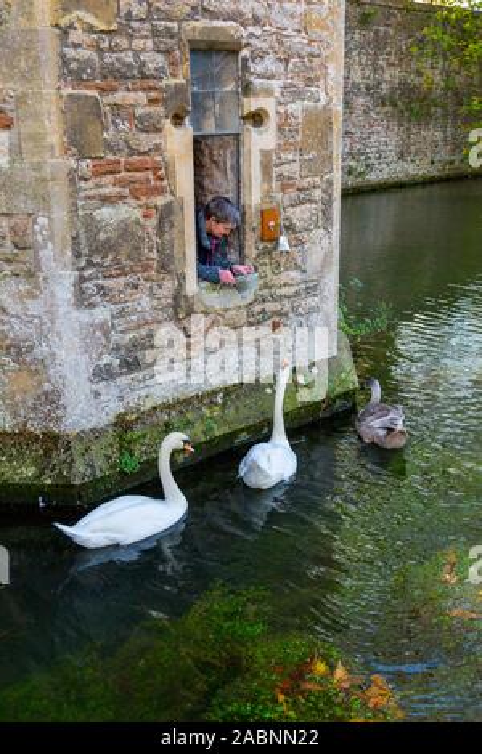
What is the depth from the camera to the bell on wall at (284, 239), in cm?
688.3
